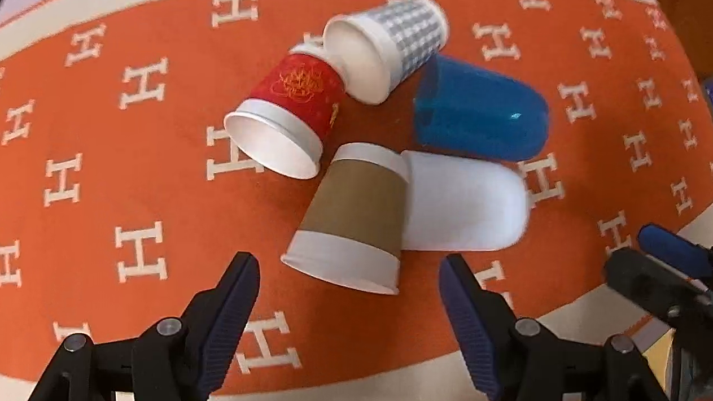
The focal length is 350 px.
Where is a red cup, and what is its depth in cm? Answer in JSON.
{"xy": [282, 126], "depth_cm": 20.4}
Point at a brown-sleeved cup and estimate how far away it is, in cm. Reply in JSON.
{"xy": [348, 238], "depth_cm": 19.2}
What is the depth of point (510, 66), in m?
0.32
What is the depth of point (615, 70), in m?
0.35
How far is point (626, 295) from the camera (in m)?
0.10
